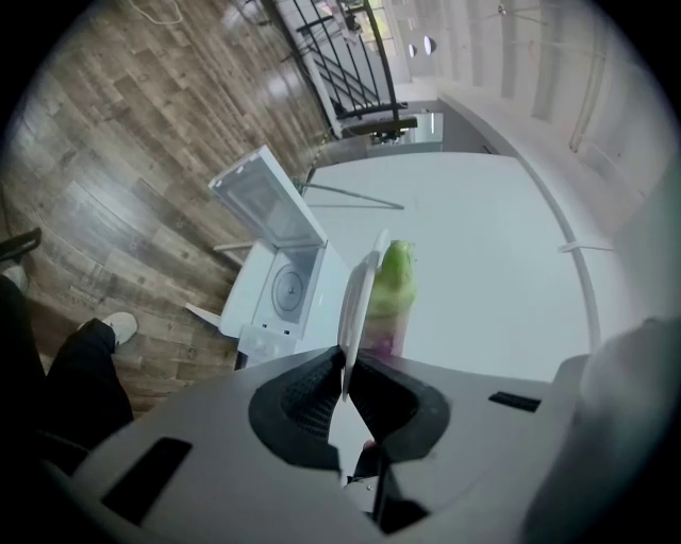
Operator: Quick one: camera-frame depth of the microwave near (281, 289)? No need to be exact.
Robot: 63 cm
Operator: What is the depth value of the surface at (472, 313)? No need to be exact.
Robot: 59 cm
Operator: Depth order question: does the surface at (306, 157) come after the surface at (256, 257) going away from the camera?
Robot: Yes
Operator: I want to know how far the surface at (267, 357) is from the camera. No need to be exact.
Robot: 41 cm
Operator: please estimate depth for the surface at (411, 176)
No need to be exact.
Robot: 109 cm
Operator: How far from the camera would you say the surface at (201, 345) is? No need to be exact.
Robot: 65 cm
